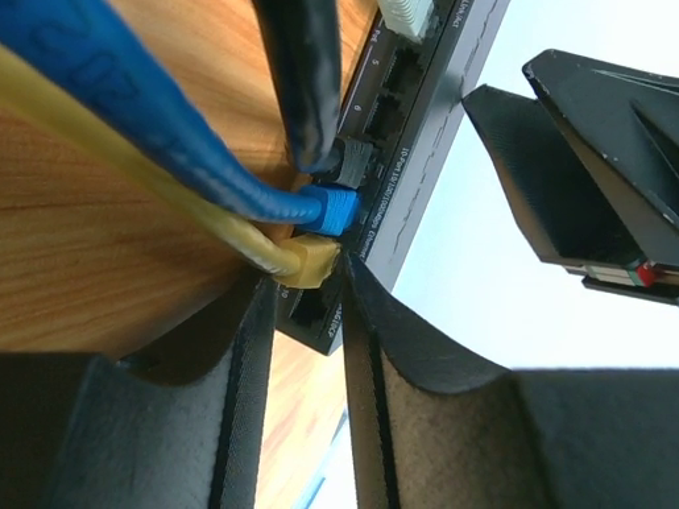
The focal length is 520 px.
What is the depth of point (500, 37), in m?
0.51
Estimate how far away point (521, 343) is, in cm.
52.5
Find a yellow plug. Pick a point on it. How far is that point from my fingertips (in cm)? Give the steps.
Where the fingertips would meet: pixel (305, 267), depth: about 14.9 cm
Yellow plug: pixel (317, 251), depth: about 13.5 cm
Forward = object depth - fingertip depth = 13.5 - 14.9 = -1.4 cm
Right of the fingertips: about 0.3 cm
Down from the fingertips: about -0.6 cm
Distance = sqrt(forward^2 + right^2 + down^2) = sqrt((-1.4)^2 + 0.3^2 + (-0.6)^2) = 1.6 cm
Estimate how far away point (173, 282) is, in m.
0.11
